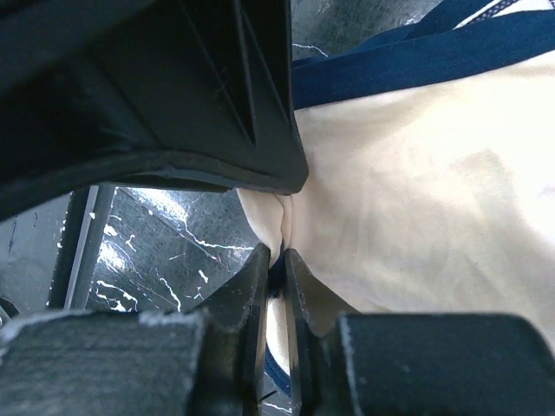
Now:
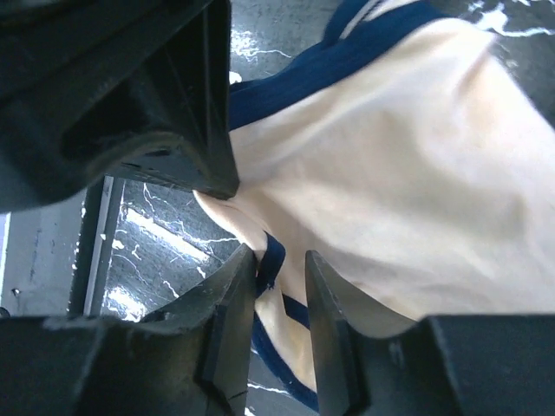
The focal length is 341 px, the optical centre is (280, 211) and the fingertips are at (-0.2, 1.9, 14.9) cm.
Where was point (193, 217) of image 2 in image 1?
[199, 218]
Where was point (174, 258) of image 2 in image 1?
[174, 257]
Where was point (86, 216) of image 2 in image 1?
[75, 193]
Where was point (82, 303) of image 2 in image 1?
[66, 283]
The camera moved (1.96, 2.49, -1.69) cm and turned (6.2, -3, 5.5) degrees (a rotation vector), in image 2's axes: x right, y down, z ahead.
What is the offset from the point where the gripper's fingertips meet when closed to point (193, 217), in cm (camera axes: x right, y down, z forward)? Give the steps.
Match in image 1: (199, 218)
Lens distortion: small
Corrected for the turn = (199, 218) rotated by (-6.2, 3, -5.5) degrees = (220, 262)
Shift in y = 262 − 217 = 45 px
Pixels from centre = 262 − 211 = 51 px
Depth = (focal length × move down − pixels from centre × move ahead) ÷ shift = (341 × 2.49 − 51 × (-1.69)) ÷ 45 = (849.09 − (-86.19)) ÷ 45 = 935.28 ÷ 45 = 20.8 cm
Right of the camera = (x − centre x) × depth ÷ focal length = (193 − 280) × 20.8 ÷ 341 = -5.3 cm
Down from the camera = (y − centre y) × depth ÷ focal length = (217 − 211) × 20.8 ÷ 341 = 0.4 cm
From the fingertips = (right, down, depth) − fingertips = (-5.3, 0.4, 20.8) − (-0.2, 1.9, 14.9) = (-5.1, -1.5, 5.9) cm
Would closing now pinch that exact spot? no
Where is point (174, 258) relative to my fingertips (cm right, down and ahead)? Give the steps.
Match in image 1: (174, 257)
Lens distortion: small
Corrected for the turn = (174, 257) rotated by (-6.2, 3, -5.5) degrees = (198, 304)
Shift in y = 304 − 258 = 46 px
Pixels from centre = 304 − 211 = 93 px
Depth = (focal length × move down − pixels from centre × move ahead) ÷ shift = (341 × 2.49 − 93 × (-1.69)) ÷ 46 = (849.09 − (-157.17)) ÷ 46 = 1006.26 ÷ 46 = 21.9 cm
Right of the camera = (x − centre x) × depth ÷ focal length = (174 − 280) × 21.9 ÷ 341 = -6.8 cm
Down from the camera = (y − centre y) × depth ÷ focal length = (258 − 211) × 21.9 ÷ 341 = 3.0 cm
From the fingertips = (right, down, depth) − fingertips = (-6.8, 3.0, 21.9) − (-0.2, 1.9, 14.9) = (-6.6, 1.1, 7.0) cm
Would closing now pinch that exact spot? no
